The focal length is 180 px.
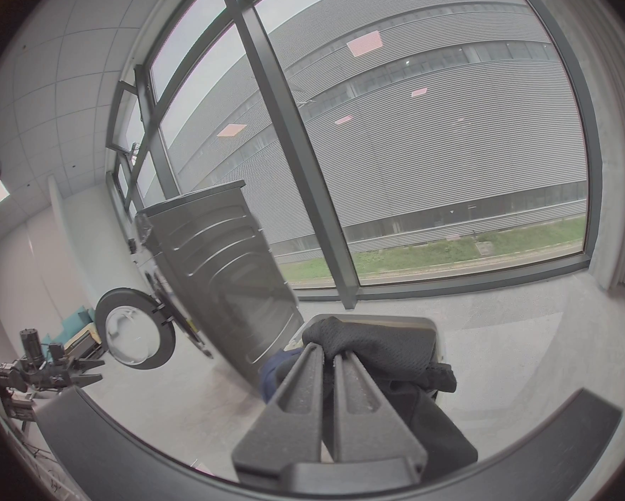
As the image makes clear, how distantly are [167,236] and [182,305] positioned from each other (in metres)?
0.191

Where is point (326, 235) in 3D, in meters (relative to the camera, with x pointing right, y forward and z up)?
(0.067, 0.876, 0.071)

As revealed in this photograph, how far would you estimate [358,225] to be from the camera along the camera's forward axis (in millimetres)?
948

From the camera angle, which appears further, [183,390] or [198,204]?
[183,390]

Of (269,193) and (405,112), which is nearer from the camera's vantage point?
(405,112)

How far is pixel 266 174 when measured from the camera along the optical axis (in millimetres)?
1044

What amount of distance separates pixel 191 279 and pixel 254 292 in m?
0.229

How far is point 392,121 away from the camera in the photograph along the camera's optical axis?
2.087 ft

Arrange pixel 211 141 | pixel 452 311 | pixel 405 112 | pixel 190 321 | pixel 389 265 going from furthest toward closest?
pixel 211 141
pixel 389 265
pixel 452 311
pixel 405 112
pixel 190 321

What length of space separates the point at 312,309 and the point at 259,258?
24.93 inches

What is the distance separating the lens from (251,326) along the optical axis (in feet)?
1.993

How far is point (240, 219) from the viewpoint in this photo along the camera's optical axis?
63.8 cm

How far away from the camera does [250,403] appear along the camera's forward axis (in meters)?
0.658

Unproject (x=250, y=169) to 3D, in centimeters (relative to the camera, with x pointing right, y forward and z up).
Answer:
(-40.3, 109.0, 51.0)

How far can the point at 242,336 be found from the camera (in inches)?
22.53

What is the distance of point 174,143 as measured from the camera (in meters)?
1.324

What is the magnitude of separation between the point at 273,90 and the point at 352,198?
637 millimetres

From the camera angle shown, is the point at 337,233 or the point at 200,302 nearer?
the point at 200,302

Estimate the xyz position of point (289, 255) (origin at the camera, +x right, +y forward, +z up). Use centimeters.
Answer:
(-15.8, 127.9, -3.2)

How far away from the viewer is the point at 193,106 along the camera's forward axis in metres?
1.051

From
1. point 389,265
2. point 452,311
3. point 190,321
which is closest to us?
point 190,321

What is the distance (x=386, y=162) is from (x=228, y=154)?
3.325 ft

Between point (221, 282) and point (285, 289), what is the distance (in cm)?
29.5
